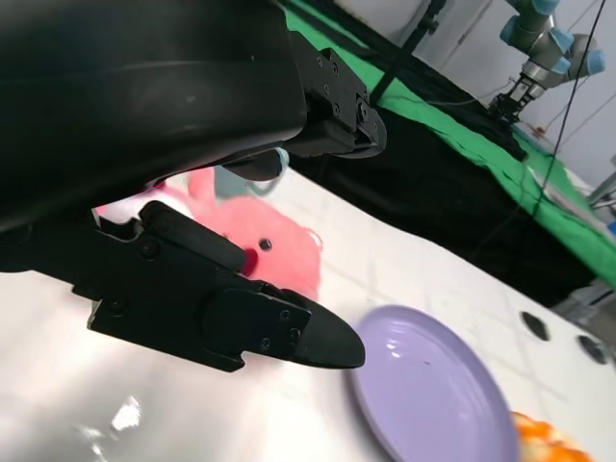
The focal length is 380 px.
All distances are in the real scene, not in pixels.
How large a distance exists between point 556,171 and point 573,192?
0.126m

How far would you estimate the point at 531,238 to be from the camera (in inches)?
36.22

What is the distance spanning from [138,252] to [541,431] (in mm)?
494

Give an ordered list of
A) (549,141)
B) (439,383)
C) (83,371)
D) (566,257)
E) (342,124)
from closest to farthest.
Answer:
(342,124), (83,371), (439,383), (566,257), (549,141)

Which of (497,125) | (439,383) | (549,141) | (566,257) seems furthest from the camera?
(549,141)

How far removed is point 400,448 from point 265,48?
1.174ft

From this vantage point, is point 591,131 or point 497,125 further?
point 591,131

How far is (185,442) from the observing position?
0.833 feet

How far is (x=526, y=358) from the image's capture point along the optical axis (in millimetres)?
556

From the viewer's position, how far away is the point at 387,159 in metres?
0.899

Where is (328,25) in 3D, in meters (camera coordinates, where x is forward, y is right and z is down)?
(0.976, 0.040, -0.530)

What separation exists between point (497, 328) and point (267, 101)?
600 millimetres

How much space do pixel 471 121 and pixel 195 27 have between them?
1.107 metres

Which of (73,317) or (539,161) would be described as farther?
(539,161)

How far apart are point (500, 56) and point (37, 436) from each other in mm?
1978

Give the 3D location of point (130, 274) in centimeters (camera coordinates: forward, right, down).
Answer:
(8.1, -3.9, 0.9)

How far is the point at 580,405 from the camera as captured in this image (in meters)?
0.539

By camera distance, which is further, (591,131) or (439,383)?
(591,131)

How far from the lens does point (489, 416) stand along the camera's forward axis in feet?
1.353

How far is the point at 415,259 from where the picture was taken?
1.967 ft

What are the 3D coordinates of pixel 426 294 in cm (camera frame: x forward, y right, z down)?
(54.6, 16.3, 9.0)

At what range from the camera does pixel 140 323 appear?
83 millimetres

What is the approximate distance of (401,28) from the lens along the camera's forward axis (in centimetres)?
154.5
